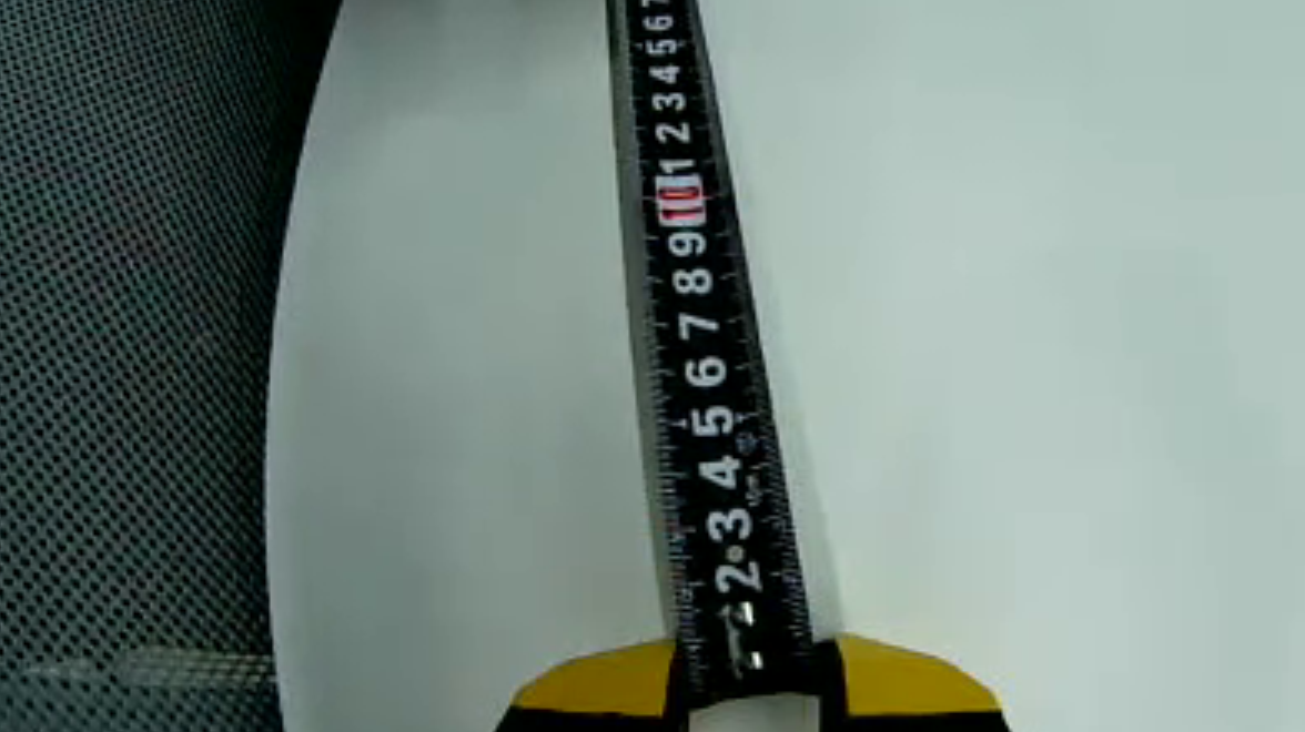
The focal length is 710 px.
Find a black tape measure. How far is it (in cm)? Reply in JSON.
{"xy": [717, 470], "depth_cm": 11.8}
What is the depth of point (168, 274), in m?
0.156
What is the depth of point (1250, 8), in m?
0.188
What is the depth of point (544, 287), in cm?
15.8
